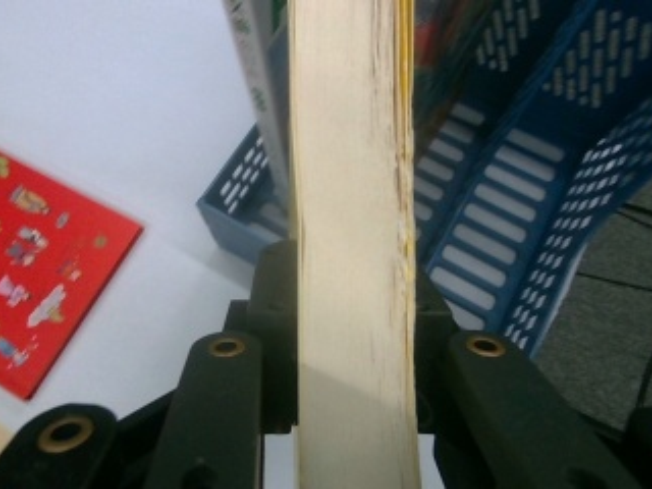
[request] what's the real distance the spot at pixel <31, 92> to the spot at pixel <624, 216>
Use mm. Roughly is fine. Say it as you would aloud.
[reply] one thousand two hundred forty-eight millimetres
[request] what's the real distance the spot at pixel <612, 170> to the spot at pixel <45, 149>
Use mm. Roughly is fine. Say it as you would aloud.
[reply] five hundred millimetres
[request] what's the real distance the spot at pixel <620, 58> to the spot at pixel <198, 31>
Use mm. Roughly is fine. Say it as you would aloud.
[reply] three hundred ninety-six millimetres
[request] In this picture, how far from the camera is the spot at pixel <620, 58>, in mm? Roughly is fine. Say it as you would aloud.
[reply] three hundred fifty millimetres
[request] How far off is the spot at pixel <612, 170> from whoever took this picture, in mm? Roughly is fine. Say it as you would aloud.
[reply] three hundred thirty-six millimetres
